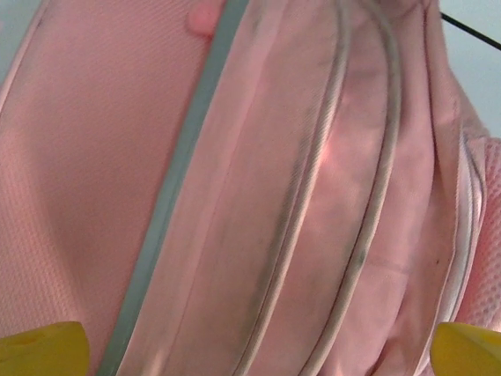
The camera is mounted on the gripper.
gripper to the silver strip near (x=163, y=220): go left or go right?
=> From what I can see, left.
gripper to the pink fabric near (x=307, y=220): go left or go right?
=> From what I can see, right.
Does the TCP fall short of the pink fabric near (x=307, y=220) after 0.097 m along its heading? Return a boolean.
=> False
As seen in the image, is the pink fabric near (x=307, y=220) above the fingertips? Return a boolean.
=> True.
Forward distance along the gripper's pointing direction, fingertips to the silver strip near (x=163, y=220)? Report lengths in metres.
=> 0.06 m more.
